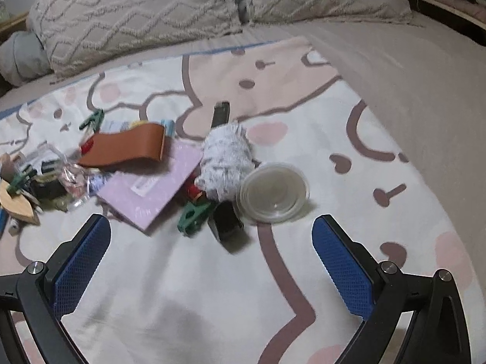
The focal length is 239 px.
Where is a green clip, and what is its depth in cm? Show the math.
Location: (192, 217)
Edges: (184, 206), (203, 221)
Span in the image = √((203 − 184)² + (221 − 206)²) = 24 px
Physical span ≈ 2.0 cm
Depth = focal length × physical span / span in the image = 239 × 2.0 / 24 = 19.9 cm
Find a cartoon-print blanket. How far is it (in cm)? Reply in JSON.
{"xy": [287, 99], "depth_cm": 29.3}
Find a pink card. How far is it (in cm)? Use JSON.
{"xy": [152, 186], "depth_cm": 20.4}
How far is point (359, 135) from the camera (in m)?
0.20
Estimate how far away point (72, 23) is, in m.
0.58
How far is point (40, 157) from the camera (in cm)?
27.9
